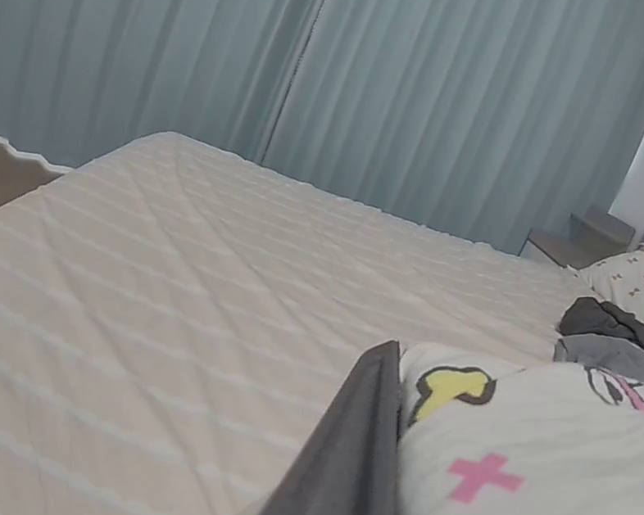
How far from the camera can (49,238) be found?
67.0 cm

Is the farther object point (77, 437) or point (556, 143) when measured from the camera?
point (556, 143)

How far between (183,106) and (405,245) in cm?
99.6

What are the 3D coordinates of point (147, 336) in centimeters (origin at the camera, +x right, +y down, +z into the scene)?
(-23.9, 11.6, 59.4)

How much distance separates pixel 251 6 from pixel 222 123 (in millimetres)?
459

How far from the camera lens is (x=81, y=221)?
75.5cm

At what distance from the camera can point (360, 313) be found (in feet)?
2.798

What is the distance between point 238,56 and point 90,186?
865 mm

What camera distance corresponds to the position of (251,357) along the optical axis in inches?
25.10

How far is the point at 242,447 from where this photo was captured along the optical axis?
495 millimetres

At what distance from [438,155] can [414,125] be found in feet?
0.558

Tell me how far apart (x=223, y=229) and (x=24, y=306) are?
473 mm

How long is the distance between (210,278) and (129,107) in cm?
113.4

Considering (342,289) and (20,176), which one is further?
(20,176)

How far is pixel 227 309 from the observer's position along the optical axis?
715 millimetres

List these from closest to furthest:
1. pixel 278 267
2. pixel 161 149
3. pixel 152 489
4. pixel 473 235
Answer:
pixel 152 489 → pixel 278 267 → pixel 161 149 → pixel 473 235

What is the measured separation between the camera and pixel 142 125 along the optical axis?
5.213 ft

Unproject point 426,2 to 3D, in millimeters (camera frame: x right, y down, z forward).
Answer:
(383, -962, 1384)

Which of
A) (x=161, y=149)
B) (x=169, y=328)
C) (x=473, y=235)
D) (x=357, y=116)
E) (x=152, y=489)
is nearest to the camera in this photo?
(x=152, y=489)

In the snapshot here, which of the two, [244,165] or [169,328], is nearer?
[169,328]

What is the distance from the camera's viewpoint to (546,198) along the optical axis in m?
1.818

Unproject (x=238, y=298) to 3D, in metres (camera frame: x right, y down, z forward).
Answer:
(-0.142, 0.072, 0.753)

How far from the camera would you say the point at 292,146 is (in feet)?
5.389
